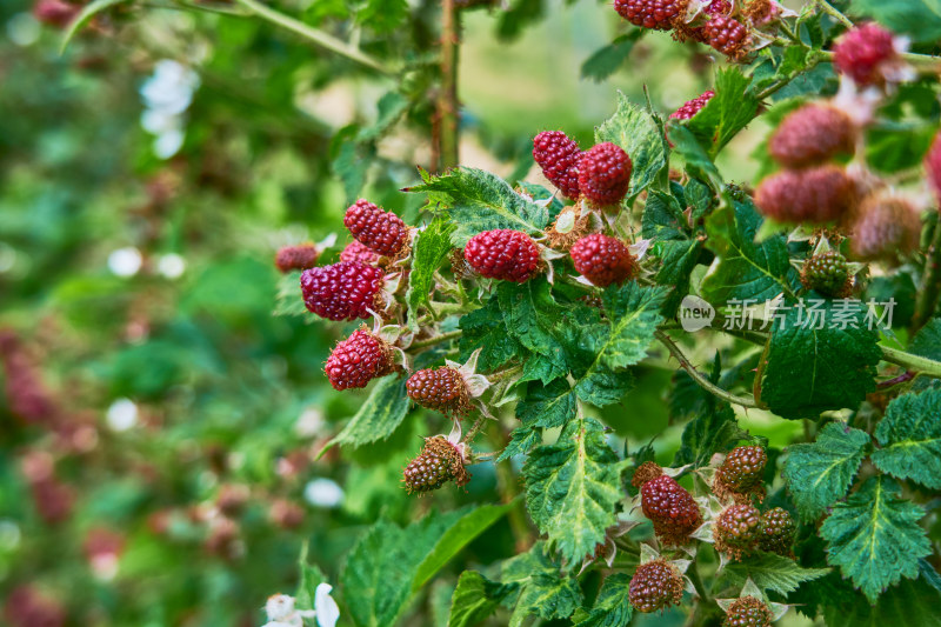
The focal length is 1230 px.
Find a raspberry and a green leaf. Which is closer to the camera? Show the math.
Raspberry: at (807, 195), depth ~ 34.8 cm
Green leaf: at (574, 488), depth ~ 41.1 cm
Depths: 34.8 < 41.1
Closer to the camera: raspberry
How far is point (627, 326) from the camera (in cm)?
41.4
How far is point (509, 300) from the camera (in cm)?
42.6
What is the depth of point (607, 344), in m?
0.42
